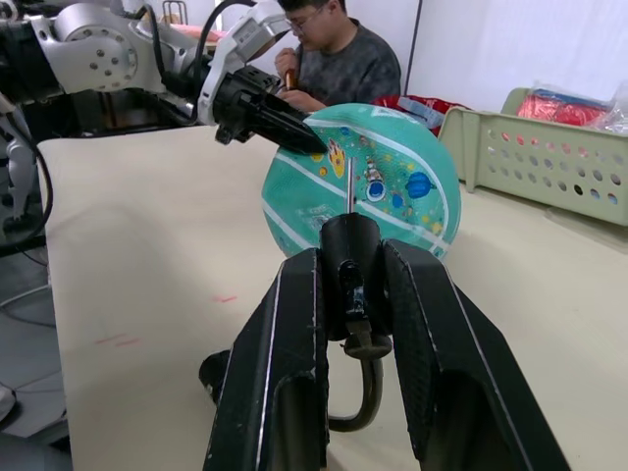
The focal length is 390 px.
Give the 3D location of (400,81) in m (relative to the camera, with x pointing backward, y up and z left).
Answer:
(-1.061, 0.416, -0.241)

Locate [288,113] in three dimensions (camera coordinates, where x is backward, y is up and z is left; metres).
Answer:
(-0.324, 0.100, 0.021)

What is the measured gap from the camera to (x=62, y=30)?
28.4 cm

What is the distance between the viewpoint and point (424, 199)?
0.278 meters

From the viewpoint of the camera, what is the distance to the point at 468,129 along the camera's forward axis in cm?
52.3

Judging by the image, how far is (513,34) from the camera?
0.770 meters

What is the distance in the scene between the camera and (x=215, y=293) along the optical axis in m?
0.337

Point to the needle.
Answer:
(349,183)

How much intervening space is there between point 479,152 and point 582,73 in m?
0.345

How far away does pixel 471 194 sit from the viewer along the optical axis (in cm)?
54.3

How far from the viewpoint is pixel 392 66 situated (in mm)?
1078

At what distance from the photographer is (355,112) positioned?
305 millimetres

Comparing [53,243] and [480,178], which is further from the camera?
[480,178]

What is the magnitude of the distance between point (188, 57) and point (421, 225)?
235 millimetres

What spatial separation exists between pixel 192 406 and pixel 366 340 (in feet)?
0.668

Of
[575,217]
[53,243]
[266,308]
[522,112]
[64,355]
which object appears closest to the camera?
[266,308]

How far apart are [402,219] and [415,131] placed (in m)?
0.068

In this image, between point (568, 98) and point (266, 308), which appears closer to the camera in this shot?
point (266, 308)
